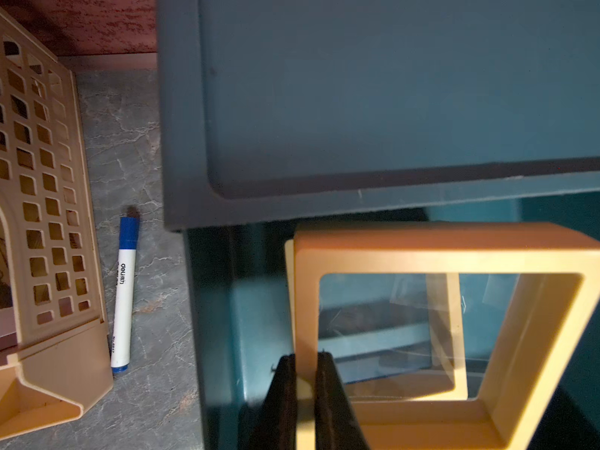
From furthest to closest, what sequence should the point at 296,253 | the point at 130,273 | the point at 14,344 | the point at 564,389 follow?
the point at 130,273
the point at 14,344
the point at 564,389
the point at 296,253

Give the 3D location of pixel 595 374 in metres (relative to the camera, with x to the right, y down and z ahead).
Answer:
(0.146, 0.069, 0.121)

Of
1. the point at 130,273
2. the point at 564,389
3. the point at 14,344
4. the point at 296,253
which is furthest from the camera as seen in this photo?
the point at 130,273

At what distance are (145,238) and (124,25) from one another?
0.721 ft

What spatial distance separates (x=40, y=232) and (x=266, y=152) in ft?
0.817

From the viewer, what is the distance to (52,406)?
0.236 metres

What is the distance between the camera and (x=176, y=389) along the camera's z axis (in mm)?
270

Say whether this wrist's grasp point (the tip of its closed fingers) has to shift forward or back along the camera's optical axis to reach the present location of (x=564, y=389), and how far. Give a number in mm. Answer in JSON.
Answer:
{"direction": "forward", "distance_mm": 41}

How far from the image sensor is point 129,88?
29.0 cm

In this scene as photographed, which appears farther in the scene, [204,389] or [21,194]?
[21,194]

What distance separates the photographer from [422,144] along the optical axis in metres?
0.077

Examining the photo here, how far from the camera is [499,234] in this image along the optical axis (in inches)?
2.93

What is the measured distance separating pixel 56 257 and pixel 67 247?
0.043 feet

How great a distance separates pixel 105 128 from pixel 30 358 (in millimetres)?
216

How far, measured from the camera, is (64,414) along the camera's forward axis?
0.729ft

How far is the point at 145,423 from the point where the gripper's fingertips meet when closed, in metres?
0.274

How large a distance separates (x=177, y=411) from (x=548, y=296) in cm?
32.4

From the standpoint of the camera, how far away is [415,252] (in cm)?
6.8

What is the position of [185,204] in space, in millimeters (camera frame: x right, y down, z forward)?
(-30, -5, 66)

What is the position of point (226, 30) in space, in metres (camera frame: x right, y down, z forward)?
(-0.021, -0.052, 0.072)

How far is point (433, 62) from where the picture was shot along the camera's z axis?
8.0 centimetres

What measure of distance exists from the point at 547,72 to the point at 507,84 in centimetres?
1.7

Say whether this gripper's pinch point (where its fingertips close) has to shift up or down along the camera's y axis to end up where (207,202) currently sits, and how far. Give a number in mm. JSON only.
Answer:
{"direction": "up", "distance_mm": 55}

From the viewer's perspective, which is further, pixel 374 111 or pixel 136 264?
pixel 136 264

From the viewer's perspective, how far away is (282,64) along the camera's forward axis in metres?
0.073

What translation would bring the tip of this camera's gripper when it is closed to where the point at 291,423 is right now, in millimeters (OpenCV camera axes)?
(-5, 0, -28)
